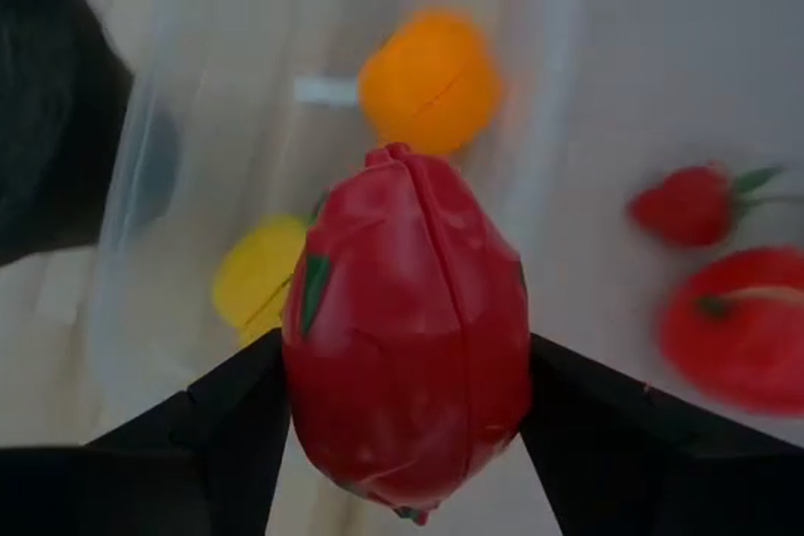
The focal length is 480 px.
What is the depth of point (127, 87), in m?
0.171
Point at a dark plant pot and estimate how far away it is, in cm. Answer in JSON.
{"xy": [3, 79], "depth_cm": 15.7}
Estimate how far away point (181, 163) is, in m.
0.235
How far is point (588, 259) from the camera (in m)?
0.208
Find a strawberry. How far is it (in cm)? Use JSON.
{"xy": [689, 209], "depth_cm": 18.5}
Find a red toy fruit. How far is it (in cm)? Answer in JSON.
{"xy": [407, 329], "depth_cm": 7.3}
